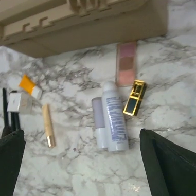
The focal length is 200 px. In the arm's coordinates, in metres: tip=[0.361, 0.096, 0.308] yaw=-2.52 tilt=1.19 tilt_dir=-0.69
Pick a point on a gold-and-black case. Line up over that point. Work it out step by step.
Gold-and-black case: at (134, 98)
Spot straight below the gripper: (171, 147)
Error right in the image: about -0.059 m
Error up in the image: about 0.103 m
Image right, in the arm's axes = (cos(yaw), sin(yaw)) = (cos(-2.52), sin(-2.52)) = (-0.813, -0.582)
Image up, in the arm's axes = (-sin(yaw), cos(yaw)) = (0.582, -0.813)
Move = error right * image right + error up * image up = -0.059 * (-0.813, -0.582) + 0.103 * (0.582, -0.813) = (0.108, -0.049) m
New position = tip + move = (0.361, 0.096) + (0.108, -0.049) = (0.469, 0.047) m
Length of the move = sqrt(0.108^2 + (-0.049)^2) = 0.119 m
Lined up before the move (within 0.02 m)? 0.119 >= 0.02, so no
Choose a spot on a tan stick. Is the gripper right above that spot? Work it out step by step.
Tan stick: at (48, 125)
Spot straight below the gripper: (171, 147)
Error right in the image: about -0.317 m
Error up in the image: about 0.071 m
Image right, in the arm's axes = (cos(yaw), sin(yaw)) = (cos(-2.52), sin(-2.52)) = (-0.813, -0.582)
Image up, in the arm's axes = (-sin(yaw), cos(yaw)) = (0.582, -0.813)
Move = error right * image right + error up * image up = -0.317 * (-0.813, -0.582) + 0.071 * (0.582, -0.813) = (0.299, 0.127) m
New position = tip + move = (0.361, 0.096) + (0.299, 0.127) = (0.660, 0.223) m
Length of the move = sqrt(0.299^2 + 0.127^2) = 0.325 m
Lined up (within 0.02 m)? 0.325 >= 0.02, so no
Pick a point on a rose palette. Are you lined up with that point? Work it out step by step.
Rose palette: at (126, 62)
Spot straight below the gripper: (171, 147)
Error right in the image: about -0.075 m
Error up in the image: about 0.192 m
Image right, in the arm's axes = (cos(yaw), sin(yaw)) = (cos(-2.52), sin(-2.52)) = (-0.813, -0.582)
Image up, in the arm's axes = (-sin(yaw), cos(yaw)) = (0.582, -0.813)
Move = error right * image right + error up * image up = -0.075 * (-0.813, -0.582) + 0.192 * (0.582, -0.813) = (0.173, -0.112) m
New position = tip + move = (0.361, 0.096) + (0.173, -0.112) = (0.534, -0.016) m
Length of the move = sqrt(0.173^2 + (-0.112)^2) = 0.206 m
Lined up (within 0.02 m)? 0.206 >= 0.02, so no
